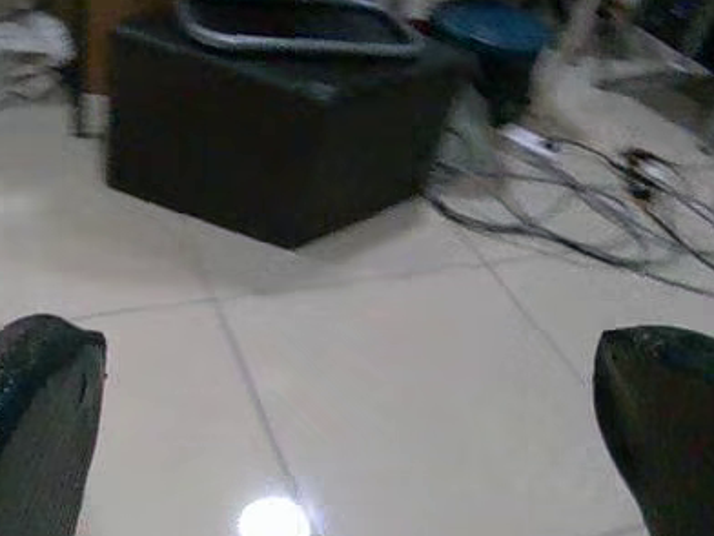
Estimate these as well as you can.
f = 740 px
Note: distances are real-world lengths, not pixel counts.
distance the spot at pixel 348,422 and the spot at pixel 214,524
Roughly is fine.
about 239 mm
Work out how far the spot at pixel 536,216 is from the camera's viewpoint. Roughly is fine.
about 1510 mm
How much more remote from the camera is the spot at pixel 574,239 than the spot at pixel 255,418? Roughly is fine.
about 494 mm
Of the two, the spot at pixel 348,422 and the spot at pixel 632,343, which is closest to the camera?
the spot at pixel 632,343
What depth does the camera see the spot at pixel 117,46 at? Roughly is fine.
about 1108 mm
